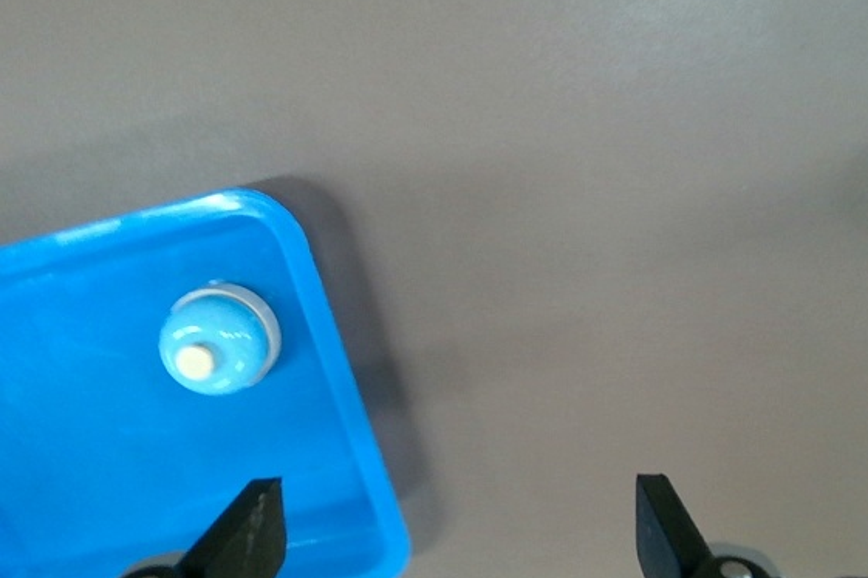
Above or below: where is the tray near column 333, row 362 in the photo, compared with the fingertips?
Above

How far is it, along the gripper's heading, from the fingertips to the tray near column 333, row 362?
Around 16.8 cm

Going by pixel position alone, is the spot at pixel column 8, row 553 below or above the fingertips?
Below

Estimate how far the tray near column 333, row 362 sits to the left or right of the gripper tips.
7.9 cm left

